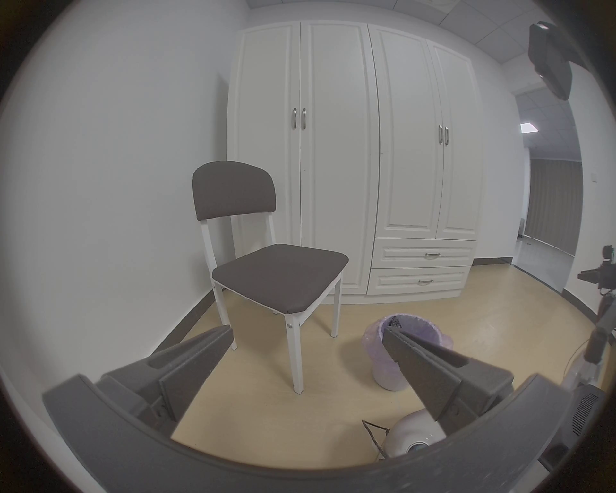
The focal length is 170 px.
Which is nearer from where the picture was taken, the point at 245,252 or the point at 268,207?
the point at 268,207

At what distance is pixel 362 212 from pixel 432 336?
0.637 m

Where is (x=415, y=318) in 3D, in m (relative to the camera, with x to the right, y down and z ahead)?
(0.420, 0.278, 0.543)

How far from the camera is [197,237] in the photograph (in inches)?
33.86

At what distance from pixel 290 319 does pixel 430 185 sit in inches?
37.39

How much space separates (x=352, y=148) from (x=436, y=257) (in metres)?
0.807

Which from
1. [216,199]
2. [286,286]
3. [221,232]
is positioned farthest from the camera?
[221,232]

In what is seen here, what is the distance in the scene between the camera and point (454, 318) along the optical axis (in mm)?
772

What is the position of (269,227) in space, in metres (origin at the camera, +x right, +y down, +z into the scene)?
(-0.179, -0.091, 0.784)

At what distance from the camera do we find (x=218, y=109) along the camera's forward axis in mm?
873

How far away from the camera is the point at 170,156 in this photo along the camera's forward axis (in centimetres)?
59.9

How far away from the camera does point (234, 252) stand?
121.2 cm

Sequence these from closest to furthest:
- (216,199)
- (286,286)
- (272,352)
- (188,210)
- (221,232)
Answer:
(286,286) < (216,199) < (272,352) < (188,210) < (221,232)

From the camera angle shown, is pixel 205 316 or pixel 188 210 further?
pixel 205 316

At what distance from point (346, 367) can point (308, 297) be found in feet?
1.544

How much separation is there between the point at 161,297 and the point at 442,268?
1573 mm

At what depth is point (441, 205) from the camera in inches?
30.54

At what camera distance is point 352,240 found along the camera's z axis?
87.4 cm

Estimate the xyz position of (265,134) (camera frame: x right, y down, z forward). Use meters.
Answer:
(-0.210, -0.560, 0.725)

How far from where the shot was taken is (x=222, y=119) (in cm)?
94.1

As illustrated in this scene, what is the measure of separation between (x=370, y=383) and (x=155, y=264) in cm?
102.1

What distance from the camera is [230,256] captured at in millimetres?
1165

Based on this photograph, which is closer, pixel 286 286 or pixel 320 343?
pixel 286 286
